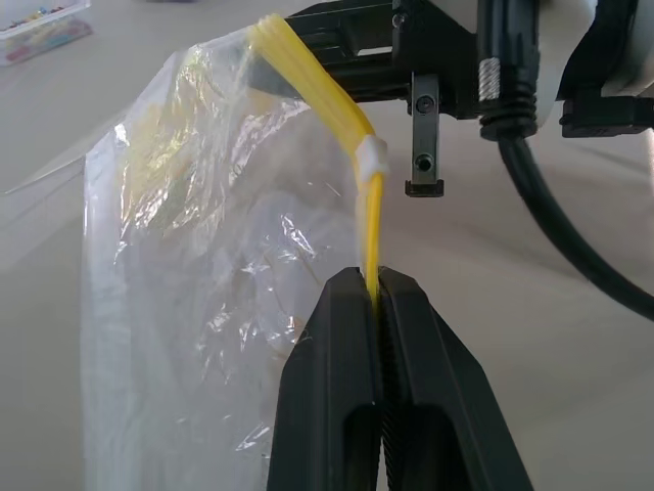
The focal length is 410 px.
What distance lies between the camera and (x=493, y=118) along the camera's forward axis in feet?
0.300

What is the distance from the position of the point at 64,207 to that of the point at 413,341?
0.222 metres

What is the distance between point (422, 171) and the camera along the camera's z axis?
0.128m

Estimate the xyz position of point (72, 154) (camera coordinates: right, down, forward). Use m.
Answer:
(-0.159, -0.060, 0.251)

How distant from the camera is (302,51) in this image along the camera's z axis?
10.6 centimetres

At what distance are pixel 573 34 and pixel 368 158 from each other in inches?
2.53

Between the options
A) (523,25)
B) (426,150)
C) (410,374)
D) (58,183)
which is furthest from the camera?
(58,183)

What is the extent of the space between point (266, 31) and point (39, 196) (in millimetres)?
196

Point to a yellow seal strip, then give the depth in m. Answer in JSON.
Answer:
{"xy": [337, 114], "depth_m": 0.104}

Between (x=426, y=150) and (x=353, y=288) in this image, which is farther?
(x=426, y=150)

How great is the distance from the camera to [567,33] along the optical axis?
0.102 meters

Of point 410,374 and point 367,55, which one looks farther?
point 367,55

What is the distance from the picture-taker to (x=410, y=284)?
0.260 ft

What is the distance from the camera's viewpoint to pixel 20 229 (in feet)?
0.710

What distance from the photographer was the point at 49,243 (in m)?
0.203

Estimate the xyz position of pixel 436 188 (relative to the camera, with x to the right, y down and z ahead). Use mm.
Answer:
(35, -20, 129)

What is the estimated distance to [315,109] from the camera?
0.108 m

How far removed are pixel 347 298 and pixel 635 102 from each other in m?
0.126
